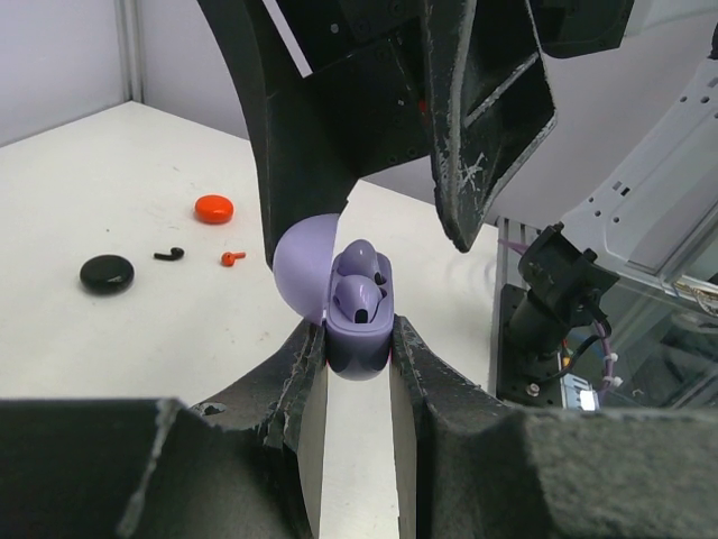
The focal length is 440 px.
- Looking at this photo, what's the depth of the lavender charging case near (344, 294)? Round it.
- 5in
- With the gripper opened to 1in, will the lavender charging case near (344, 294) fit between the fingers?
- no
